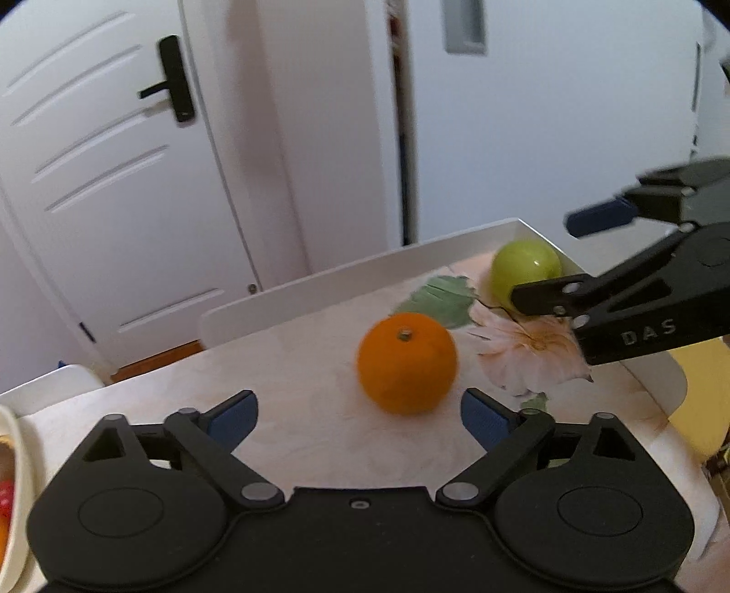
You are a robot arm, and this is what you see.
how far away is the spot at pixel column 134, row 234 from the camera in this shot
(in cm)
approx. 91.3cm
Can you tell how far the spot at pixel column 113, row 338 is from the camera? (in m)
approx. 1.112m
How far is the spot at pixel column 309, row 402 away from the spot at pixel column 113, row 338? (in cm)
approx. 132.9cm
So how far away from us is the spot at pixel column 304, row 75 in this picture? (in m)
approx. 0.391m
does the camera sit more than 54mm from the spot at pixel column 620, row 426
yes
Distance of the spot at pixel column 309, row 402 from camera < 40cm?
yes
